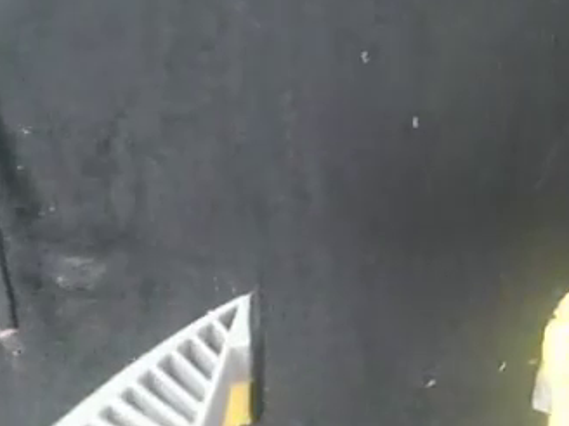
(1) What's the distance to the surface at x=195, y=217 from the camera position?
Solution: 17cm from the camera.
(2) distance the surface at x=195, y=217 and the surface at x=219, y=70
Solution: Estimated: 3cm.
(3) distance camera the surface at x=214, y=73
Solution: Estimated at 17cm.
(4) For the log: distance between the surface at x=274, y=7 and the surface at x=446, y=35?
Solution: Roughly 4cm.
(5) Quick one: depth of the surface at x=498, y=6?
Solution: I'd say 17cm.
